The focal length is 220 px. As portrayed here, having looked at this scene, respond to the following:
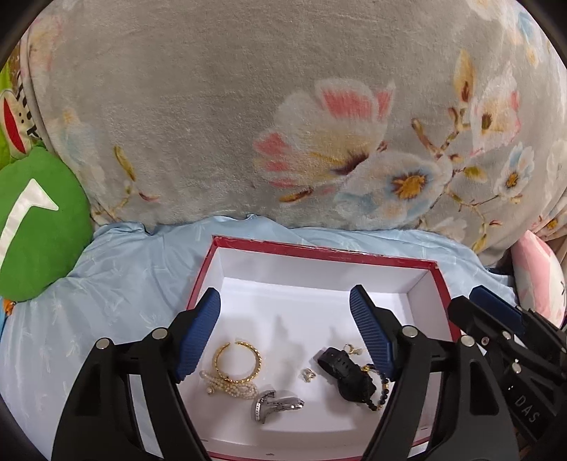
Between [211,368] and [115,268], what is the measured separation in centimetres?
24.5

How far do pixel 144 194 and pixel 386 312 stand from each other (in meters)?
0.393

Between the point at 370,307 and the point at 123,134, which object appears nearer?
the point at 370,307

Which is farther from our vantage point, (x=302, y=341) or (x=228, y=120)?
(x=302, y=341)

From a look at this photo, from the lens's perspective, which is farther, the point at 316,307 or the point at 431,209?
the point at 431,209

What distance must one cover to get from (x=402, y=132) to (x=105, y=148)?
0.457 metres

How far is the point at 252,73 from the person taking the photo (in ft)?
0.643

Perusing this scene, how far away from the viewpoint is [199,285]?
0.733 ft

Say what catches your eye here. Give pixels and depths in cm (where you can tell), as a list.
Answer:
- grey floral blanket (283, 106): 23.0 cm
- silver watch (274, 405): 19.4 cm
- pearl strand (228, 387)
- pink-white cushion (538, 277)
- black watch (345, 371): 21.1 cm
- black bead bracelet (384, 388)

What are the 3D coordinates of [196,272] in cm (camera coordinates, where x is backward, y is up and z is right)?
(-31.6, -6.6, -13.6)

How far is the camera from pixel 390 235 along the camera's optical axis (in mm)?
420

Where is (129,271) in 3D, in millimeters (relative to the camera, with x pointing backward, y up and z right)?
(-298, -70, -260)

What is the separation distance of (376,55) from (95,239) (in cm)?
57.9

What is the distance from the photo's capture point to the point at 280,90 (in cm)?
21.3

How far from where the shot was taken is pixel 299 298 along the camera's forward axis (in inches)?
12.37

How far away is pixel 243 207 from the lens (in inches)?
14.85

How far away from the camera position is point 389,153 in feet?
0.929

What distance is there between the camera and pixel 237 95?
0.217 m
